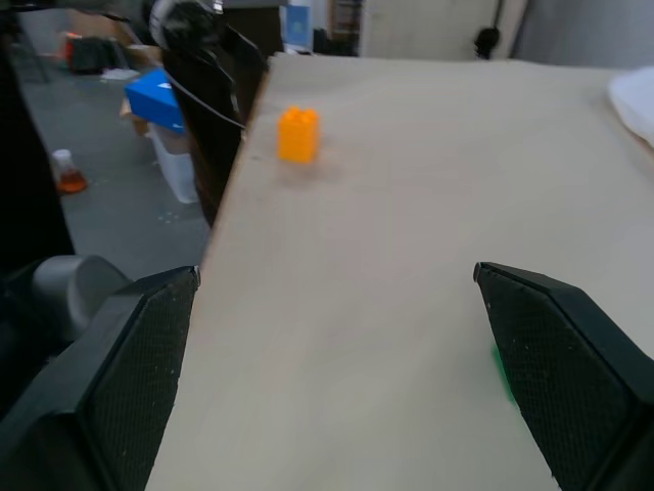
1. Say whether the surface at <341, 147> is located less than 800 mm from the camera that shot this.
yes
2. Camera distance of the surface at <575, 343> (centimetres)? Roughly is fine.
7 cm
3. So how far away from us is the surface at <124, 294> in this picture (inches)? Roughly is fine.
3 in
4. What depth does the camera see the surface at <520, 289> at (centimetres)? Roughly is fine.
8 cm
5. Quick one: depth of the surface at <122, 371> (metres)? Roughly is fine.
0.06 m
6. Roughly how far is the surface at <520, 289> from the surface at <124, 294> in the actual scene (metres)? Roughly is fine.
0.08 m
